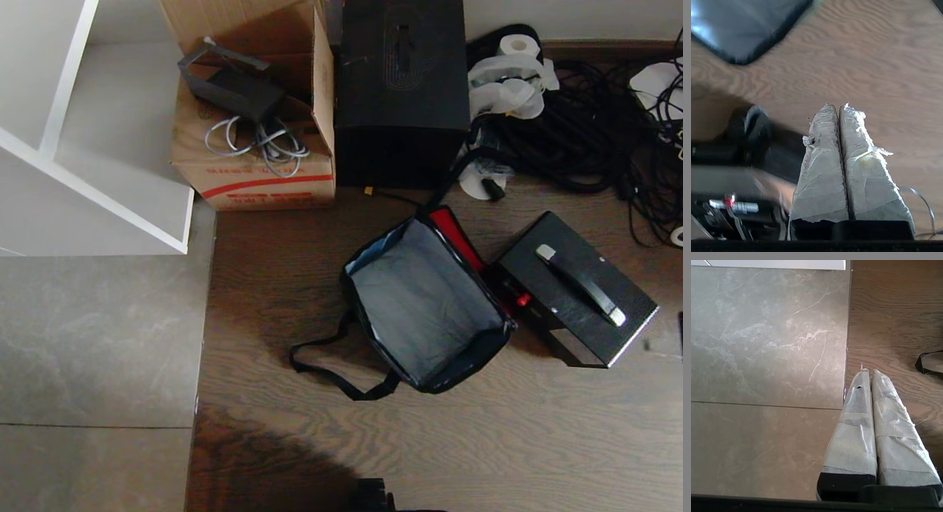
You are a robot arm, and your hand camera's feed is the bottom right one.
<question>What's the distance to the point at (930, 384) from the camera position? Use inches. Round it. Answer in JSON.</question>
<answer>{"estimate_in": 24}</answer>
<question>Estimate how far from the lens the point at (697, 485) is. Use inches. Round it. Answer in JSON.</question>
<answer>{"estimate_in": 27}</answer>
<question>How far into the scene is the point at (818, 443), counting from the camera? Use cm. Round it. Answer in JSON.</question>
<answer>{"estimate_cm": 64}</answer>
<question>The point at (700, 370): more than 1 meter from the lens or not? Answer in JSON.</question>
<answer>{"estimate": false}</answer>
